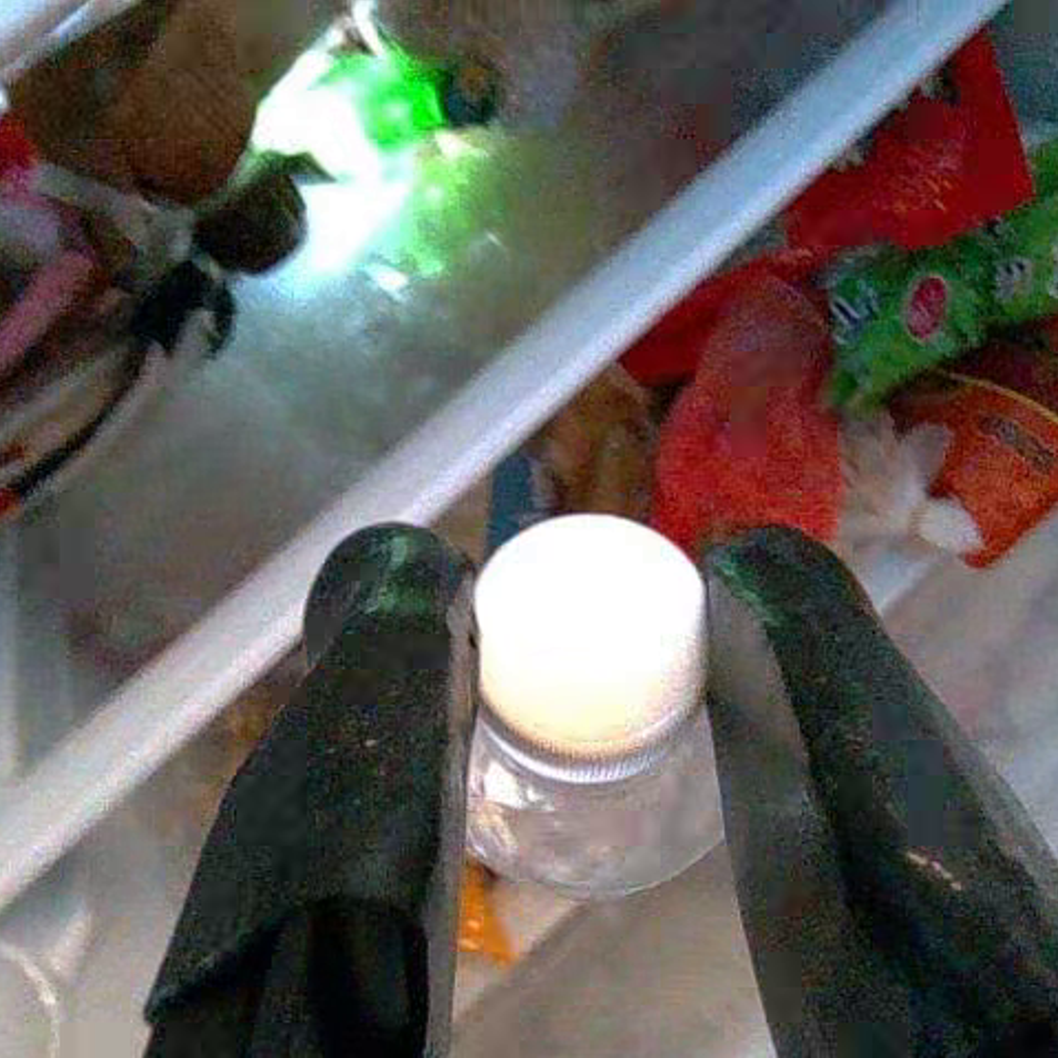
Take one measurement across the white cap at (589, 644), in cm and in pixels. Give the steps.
True size ≈ 2.7 cm
Edges: (589, 515), (589, 763)
Size in the image = 763 − 515 = 248 px
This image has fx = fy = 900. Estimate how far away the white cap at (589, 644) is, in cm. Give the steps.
Depth = focal length × true size / size in the image = 900 × 2.7 / 248 = 9.8 cm
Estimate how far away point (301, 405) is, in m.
0.472
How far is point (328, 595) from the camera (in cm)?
9.1
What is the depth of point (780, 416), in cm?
39.0
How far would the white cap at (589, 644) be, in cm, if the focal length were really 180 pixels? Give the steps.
Depth = focal length × true size / size in the image = 180 × 2.7 / 248 = 2.0 cm
